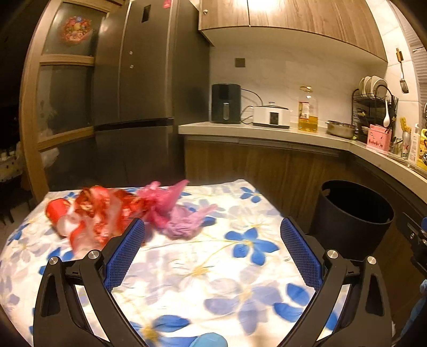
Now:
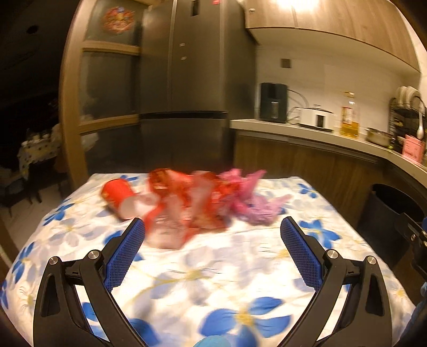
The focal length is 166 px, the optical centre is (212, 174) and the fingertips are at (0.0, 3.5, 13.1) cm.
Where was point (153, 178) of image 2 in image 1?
[81, 197]
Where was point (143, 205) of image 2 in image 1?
[70, 224]
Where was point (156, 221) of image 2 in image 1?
[78, 238]
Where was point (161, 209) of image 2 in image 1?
[82, 227]
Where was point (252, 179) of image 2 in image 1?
[172, 191]
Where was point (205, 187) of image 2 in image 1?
[117, 205]
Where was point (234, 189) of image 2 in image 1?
[142, 206]
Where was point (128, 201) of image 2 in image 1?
[61, 220]
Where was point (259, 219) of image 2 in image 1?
[176, 233]
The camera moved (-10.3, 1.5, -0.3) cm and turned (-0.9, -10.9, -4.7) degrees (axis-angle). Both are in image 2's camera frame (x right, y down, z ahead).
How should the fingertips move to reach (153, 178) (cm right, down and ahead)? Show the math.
Same point in image 1: (81, 197)
Lens distortion: too large to triangulate
Depth ≈ 30.3 cm
Right of the camera ≈ -11.4 cm
Down from the camera ≈ 0.7 cm
From the fingertips = (right, down, depth) − fingertips = (-11.4, 0.7, 30.3) − (0.0, 3.5, 13.1) = (-11.4, -2.8, 17.2) cm
Is that point where the fingertips would close? no
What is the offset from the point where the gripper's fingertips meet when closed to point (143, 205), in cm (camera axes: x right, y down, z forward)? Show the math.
Same point in image 1: (70, 224)
Lens distortion: too large to triangulate
Depth ≈ 25.0 cm
Right of the camera ≈ -11.3 cm
Down from the camera ≈ 5.0 cm
From the fingertips = (right, down, depth) − fingertips = (-11.3, 5.0, 25.0) − (0.0, 3.5, 13.1) = (-11.3, 1.5, 11.9) cm
Is that point where the fingertips would close? no
